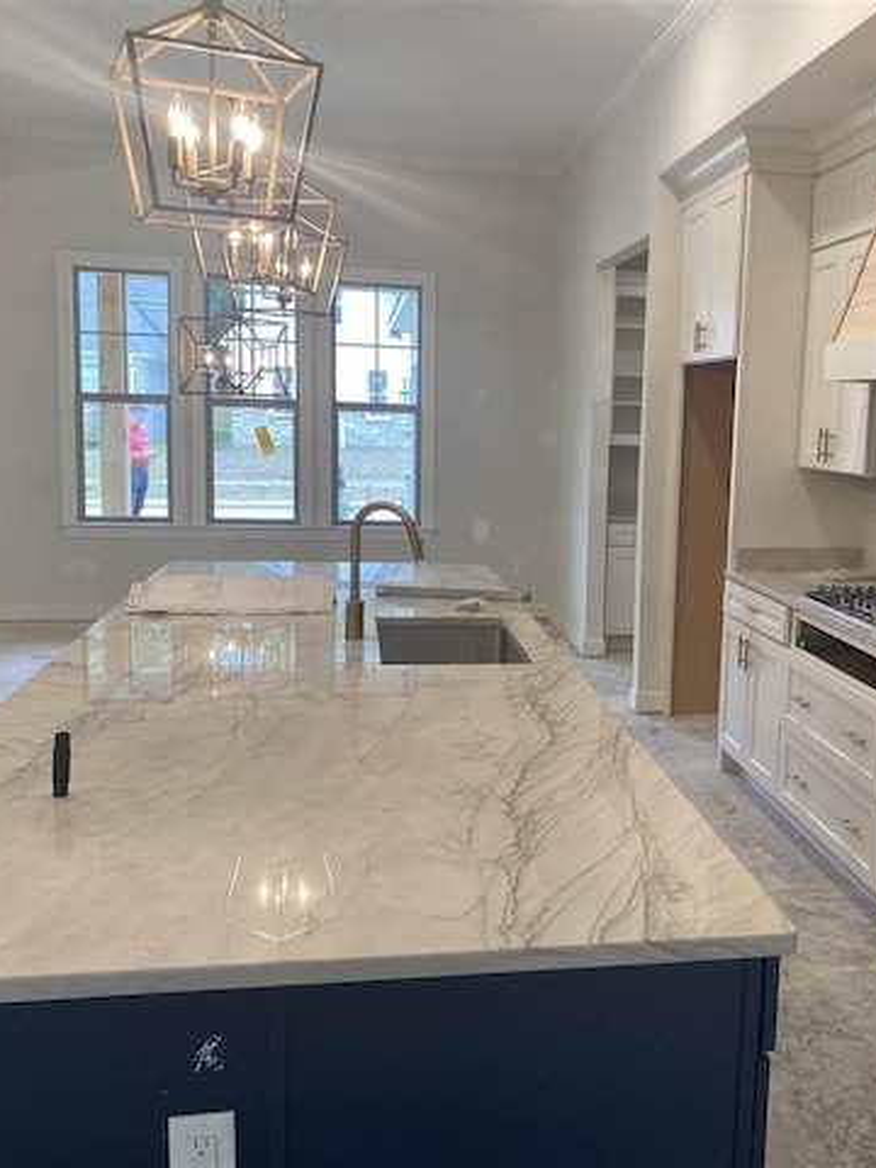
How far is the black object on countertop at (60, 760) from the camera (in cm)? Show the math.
Edge pixels: (61, 731), (61, 798)
Actual size ~ 9.8 cm
Size in the image = 798 - 731 = 67 px
Focal length ~ 1150 px
Distance = focal length * actual size / size in the image = 1150 * 9.8 / 67 = 168.2 cm
